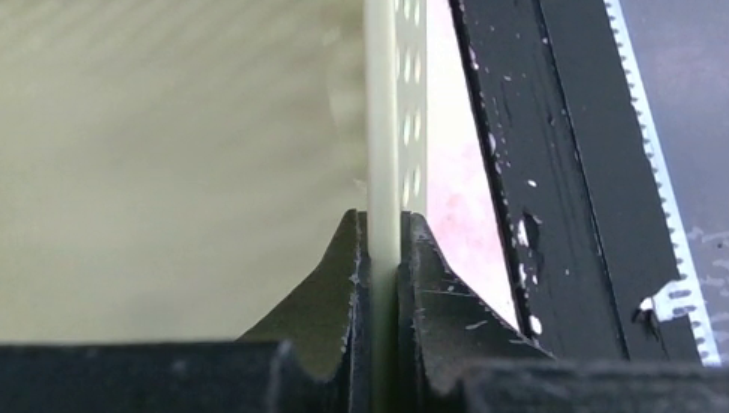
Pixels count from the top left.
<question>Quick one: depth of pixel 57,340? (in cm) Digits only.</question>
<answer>22.9</answer>
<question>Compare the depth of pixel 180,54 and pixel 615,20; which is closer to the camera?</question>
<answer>pixel 180,54</answer>
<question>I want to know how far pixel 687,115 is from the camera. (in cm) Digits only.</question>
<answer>47.0</answer>
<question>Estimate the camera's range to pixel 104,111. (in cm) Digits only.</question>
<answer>21.1</answer>
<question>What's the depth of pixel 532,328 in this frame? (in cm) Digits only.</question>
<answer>42.8</answer>
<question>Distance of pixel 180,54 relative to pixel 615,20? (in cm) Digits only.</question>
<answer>38.3</answer>
